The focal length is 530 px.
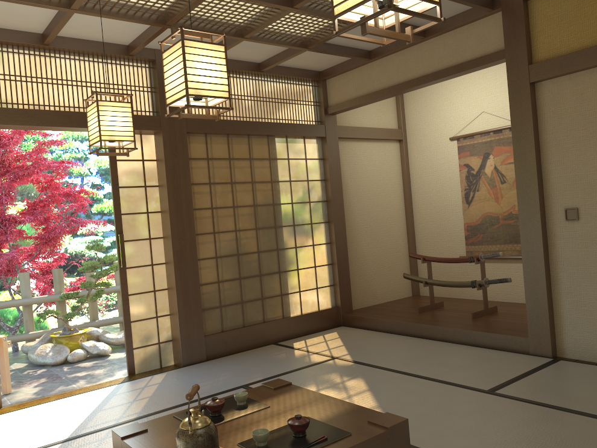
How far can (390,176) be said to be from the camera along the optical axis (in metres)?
7.03

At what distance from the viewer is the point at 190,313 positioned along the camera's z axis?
16.8ft

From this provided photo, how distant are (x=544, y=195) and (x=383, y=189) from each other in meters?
2.75

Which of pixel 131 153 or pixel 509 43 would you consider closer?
pixel 509 43

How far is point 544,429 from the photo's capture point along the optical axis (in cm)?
299

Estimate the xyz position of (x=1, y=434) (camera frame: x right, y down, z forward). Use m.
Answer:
(-2.02, 1.43, 3.65)

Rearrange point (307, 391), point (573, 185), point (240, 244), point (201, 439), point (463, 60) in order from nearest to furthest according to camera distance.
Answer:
1. point (201, 439)
2. point (307, 391)
3. point (573, 185)
4. point (463, 60)
5. point (240, 244)

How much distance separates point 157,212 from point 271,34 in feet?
6.50

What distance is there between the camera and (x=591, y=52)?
392 centimetres

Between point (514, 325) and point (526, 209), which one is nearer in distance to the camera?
point (526, 209)

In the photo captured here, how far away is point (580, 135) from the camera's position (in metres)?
4.10

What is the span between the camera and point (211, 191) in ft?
17.8

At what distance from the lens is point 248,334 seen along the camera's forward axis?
5.54 metres

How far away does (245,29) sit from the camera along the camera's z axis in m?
4.60

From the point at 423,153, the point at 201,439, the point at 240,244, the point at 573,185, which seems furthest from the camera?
the point at 423,153

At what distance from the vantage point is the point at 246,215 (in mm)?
5657

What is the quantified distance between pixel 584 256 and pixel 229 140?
11.3ft

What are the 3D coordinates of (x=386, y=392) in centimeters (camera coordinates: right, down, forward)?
(63, 120, 383)

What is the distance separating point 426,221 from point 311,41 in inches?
119

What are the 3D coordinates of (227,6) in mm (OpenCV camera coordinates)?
(-560, -1699, 4189)

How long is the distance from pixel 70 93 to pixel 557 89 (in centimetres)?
402

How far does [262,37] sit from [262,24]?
0.36 m

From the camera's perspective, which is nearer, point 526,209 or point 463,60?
point 526,209
